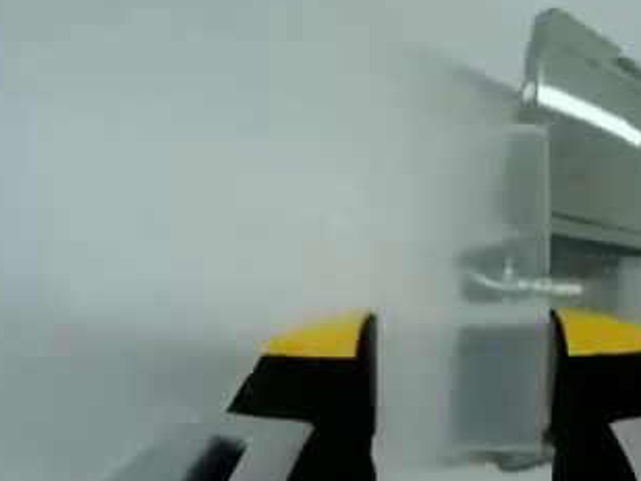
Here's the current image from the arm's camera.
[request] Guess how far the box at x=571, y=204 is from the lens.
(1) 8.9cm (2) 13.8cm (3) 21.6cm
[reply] 3
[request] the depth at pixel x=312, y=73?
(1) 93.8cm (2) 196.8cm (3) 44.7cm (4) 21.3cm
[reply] 4
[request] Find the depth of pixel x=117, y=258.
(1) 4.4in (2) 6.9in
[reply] 2
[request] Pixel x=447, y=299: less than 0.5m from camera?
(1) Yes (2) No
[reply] 1
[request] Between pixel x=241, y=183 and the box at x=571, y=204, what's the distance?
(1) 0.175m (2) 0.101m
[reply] 1
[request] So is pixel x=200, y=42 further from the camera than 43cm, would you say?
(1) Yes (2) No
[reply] 2
